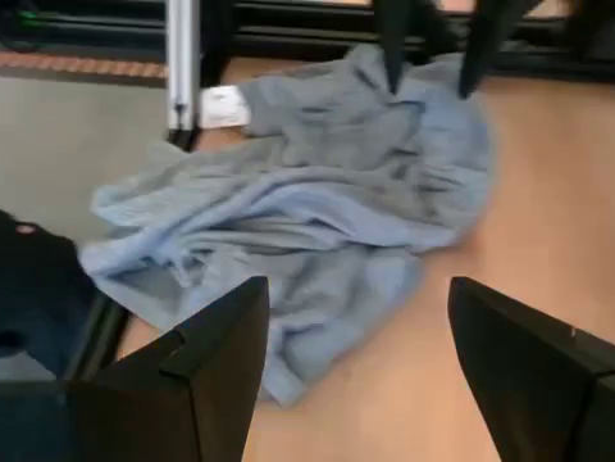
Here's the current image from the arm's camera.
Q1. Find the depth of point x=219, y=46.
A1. 439 mm

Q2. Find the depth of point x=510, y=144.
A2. 359 mm

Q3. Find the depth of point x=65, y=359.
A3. 270 mm

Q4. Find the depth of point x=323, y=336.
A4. 249 mm

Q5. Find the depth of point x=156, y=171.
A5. 290 mm

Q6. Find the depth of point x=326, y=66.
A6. 380 mm

